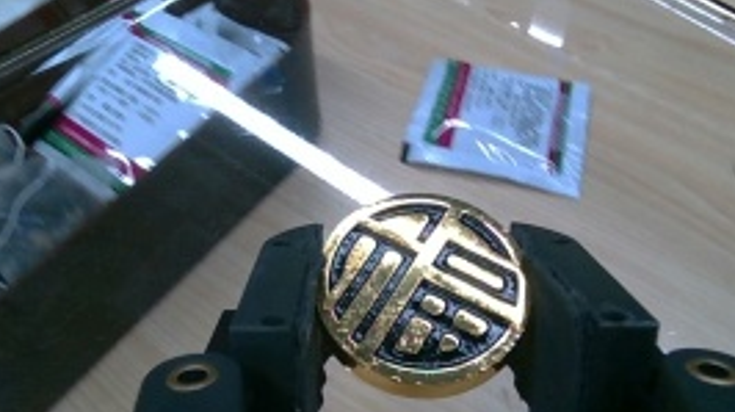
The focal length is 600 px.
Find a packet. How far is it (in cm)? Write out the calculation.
Position in the image: (501, 120)
Opposite edges: (417, 108), (585, 141)
Size in the image = sqrt((585 - 417)^2 + (141 - 108)^2) = 171 px
Physical size: about 8.2 cm
Distance from the camera = focal length * physical size / size in the image = 600 * 8.2 / 171 = 28.8 cm
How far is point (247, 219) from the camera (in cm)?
26.6
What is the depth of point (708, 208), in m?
0.264
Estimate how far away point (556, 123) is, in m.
0.291
